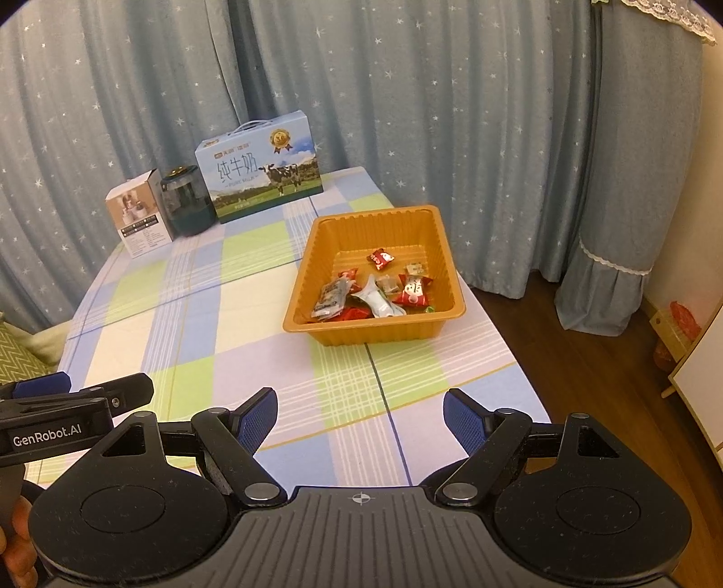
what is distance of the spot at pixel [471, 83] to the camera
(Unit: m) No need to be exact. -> approx. 0.89 m
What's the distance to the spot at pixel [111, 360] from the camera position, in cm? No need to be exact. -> approx. 49 cm
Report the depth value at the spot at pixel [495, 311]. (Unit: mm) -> approx. 1456 mm
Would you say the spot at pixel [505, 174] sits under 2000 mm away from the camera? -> yes
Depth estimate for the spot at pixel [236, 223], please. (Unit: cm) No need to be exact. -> approx. 76 cm
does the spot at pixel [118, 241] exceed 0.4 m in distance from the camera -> yes
